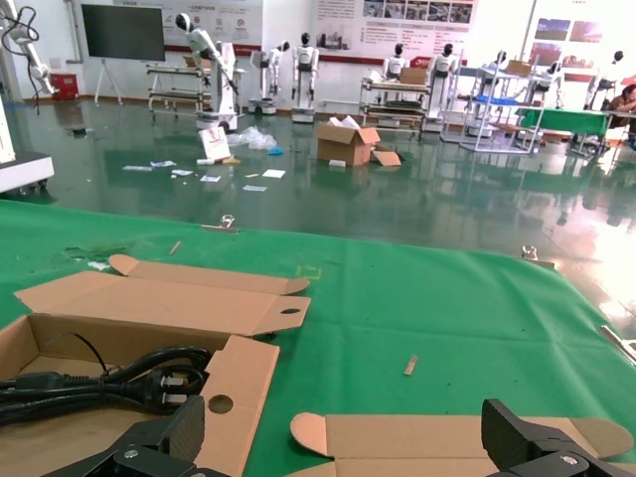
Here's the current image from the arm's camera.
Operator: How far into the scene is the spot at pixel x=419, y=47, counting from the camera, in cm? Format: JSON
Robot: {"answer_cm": 566.6}
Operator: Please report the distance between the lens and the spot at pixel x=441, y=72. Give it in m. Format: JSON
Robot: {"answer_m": 5.443}
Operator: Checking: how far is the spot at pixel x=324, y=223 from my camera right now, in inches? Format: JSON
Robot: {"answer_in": 112.1}
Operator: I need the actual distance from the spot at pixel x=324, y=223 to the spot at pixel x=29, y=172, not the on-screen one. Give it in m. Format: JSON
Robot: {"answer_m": 2.100}
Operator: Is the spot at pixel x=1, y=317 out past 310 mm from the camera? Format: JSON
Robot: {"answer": true}
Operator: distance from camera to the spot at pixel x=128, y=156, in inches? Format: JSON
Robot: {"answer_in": 153.9}
